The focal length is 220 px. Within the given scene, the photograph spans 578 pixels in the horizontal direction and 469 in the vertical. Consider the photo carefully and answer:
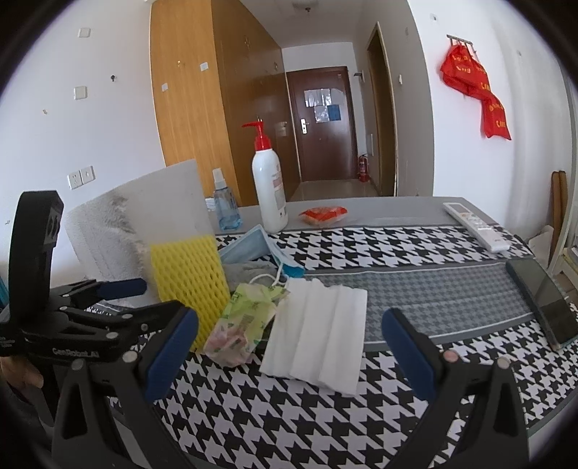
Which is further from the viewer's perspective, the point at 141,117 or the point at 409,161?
the point at 409,161

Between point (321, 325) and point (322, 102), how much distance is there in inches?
150.30

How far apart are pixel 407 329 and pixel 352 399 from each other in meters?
0.092

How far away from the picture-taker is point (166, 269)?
190mm

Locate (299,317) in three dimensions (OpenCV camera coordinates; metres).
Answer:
(0.009, 0.067, 0.199)

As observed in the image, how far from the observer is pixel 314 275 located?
275 mm

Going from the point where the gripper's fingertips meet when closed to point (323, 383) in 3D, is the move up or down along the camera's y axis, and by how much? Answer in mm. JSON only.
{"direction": "down", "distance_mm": 66}

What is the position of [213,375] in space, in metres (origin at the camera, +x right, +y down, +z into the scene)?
(-0.067, 0.115, 0.163)

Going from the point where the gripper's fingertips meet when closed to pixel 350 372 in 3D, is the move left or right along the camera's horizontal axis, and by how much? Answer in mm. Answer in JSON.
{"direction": "right", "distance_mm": 46}

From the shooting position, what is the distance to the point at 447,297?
19.5 cm

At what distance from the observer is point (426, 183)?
1189mm

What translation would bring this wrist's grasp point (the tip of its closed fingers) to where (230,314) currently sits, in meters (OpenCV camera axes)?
(-0.049, 0.019, 0.040)

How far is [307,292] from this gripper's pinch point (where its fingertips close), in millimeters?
99

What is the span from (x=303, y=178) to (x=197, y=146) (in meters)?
2.684

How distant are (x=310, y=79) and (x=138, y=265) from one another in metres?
3.904

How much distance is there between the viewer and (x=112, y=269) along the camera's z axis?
214 mm

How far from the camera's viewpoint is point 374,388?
5.30 inches

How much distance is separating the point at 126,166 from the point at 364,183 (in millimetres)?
3244

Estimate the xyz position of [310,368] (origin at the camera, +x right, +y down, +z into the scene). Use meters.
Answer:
(0.017, 0.096, 0.153)

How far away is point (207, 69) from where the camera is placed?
1039mm

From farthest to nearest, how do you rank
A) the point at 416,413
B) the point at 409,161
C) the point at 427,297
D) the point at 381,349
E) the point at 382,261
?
1. the point at 409,161
2. the point at 382,261
3. the point at 427,297
4. the point at 381,349
5. the point at 416,413

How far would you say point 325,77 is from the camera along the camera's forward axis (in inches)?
111.59

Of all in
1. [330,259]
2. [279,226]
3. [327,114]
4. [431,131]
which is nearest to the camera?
[330,259]

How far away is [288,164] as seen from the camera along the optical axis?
294.6 centimetres

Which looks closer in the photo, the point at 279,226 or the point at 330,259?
the point at 330,259

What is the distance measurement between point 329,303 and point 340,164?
3756mm

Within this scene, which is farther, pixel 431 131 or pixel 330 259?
pixel 431 131
